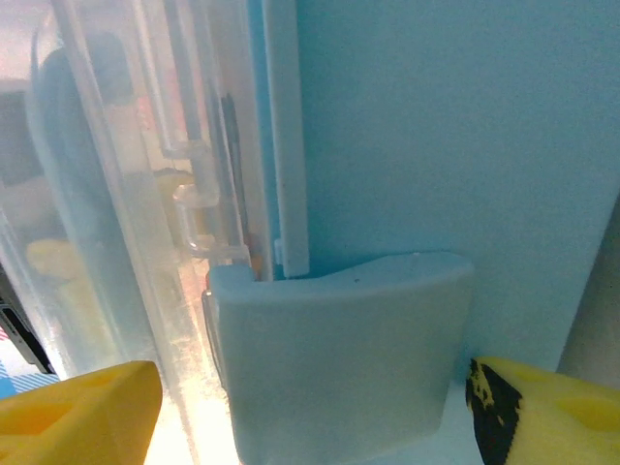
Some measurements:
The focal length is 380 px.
Prompt: How far does the blue latch near (339,358) lie from the point of view of this shot? [centimeters]
Response: Approximately 7.7 centimetres.

Prompt: Along the viewing direction, how far away is pixel (253,381)? [centimeters]
Response: Approximately 7.6 centimetres.

